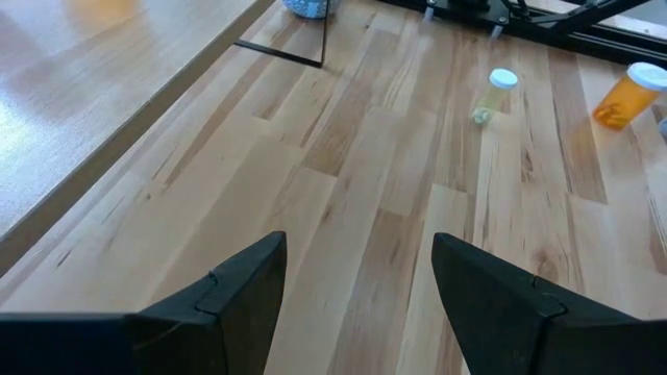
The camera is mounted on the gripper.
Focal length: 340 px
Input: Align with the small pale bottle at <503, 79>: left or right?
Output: Right.
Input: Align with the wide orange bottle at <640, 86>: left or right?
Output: Right.
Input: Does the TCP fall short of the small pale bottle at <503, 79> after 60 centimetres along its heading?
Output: Nope.
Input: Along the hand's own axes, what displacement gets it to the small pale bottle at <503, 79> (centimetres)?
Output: 15.9 centimetres right, then 4.5 centimetres up, then 26.2 centimetres forward.
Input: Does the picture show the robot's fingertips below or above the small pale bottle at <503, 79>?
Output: Below.
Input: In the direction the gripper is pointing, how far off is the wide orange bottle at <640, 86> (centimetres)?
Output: ~28.7 centimetres.
